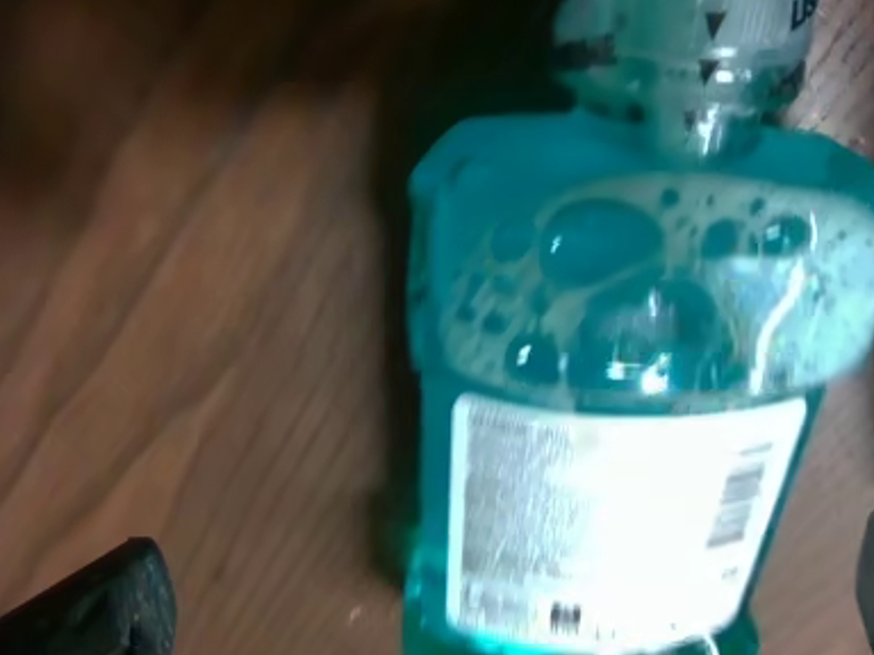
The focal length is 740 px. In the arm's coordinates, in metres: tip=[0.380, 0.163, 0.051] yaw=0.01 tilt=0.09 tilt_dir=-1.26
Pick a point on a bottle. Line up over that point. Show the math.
Bottle: pixel (617, 374)
Where the gripper would land: (492, 458)
Error right in the image ≈ 0.018 m
Error up in the image ≈ 0.018 m
Image right, in the arm's axes = (cos(yaw), sin(yaw)) = (cos(0.01), sin(0.01)) = (1.000, 0.010)
Image up, in the arm's axes = (-sin(yaw), cos(yaw)) = (-0.010, 1.000)
Move = error right × image right + error up × image up = 0.018 × (1.000, 0.010) + 0.018 × (-0.010, 1.000) = (0.018, 0.018) m
New position = tip + move = (0.380, 0.163) + (0.018, 0.018) = (0.398, 0.181) m
Distance to move = √(0.018² + 0.018²) = 0.025 m
Lined up before the move (within 0.02 m)? 0.025 ≥ 0.02, so no
